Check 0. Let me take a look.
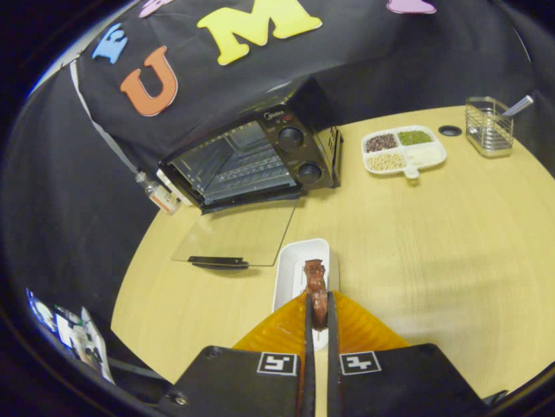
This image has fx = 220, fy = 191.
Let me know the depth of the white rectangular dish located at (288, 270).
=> 10.9 inches
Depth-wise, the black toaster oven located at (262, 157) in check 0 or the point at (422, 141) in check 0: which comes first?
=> the point at (422, 141) in check 0
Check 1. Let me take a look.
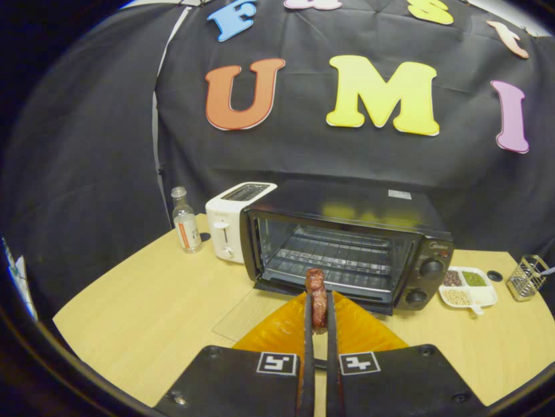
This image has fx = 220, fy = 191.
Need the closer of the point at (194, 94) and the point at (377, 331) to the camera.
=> the point at (377, 331)
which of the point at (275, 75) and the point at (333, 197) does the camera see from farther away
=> the point at (275, 75)
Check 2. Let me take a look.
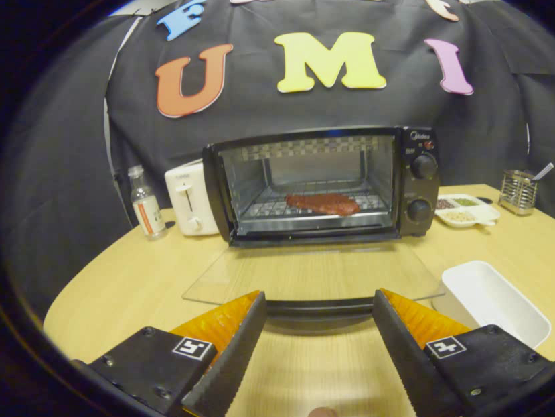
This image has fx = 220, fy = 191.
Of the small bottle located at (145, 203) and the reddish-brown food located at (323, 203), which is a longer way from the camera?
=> the small bottle
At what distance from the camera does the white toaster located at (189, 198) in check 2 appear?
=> 16.2 inches
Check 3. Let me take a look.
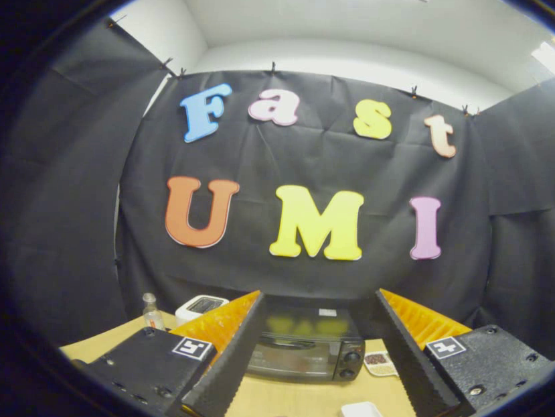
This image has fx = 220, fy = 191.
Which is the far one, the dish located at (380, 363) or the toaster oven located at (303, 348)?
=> the dish
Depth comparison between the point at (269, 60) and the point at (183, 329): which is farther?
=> the point at (269, 60)
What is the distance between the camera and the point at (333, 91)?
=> 35.9 inches
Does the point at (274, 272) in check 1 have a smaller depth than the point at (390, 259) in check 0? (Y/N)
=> N
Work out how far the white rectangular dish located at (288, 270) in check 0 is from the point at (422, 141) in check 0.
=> 14.7 inches
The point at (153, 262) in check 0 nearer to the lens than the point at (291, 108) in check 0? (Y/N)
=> N
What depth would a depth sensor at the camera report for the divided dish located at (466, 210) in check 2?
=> 12.5 inches
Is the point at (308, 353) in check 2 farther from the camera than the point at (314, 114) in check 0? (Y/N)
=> N
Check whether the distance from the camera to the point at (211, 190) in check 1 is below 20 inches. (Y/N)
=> N
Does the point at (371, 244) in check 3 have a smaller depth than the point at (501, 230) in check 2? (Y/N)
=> N
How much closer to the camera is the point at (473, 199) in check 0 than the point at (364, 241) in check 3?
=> 21.7 inches
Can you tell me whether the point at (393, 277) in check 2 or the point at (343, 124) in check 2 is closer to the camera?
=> the point at (393, 277) in check 2
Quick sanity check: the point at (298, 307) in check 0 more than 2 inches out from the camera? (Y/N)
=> Y
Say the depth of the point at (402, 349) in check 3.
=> 2.6 inches
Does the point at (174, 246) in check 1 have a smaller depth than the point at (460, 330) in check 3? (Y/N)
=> N
